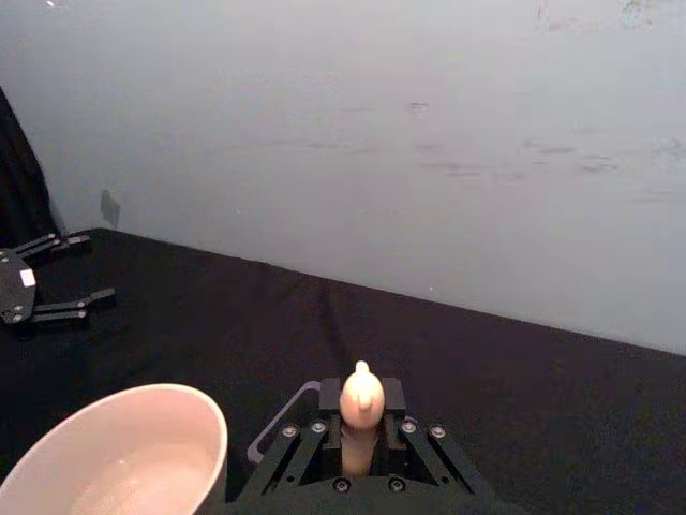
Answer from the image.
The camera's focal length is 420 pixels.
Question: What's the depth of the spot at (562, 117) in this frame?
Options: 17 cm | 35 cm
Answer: 35 cm

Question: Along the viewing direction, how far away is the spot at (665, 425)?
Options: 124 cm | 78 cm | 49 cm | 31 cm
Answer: 31 cm

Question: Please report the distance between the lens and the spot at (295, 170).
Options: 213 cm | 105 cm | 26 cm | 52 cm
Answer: 52 cm

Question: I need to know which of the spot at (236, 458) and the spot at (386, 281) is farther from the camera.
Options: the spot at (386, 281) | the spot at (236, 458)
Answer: the spot at (386, 281)

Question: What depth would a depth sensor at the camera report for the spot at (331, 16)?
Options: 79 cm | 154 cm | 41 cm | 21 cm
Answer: 41 cm

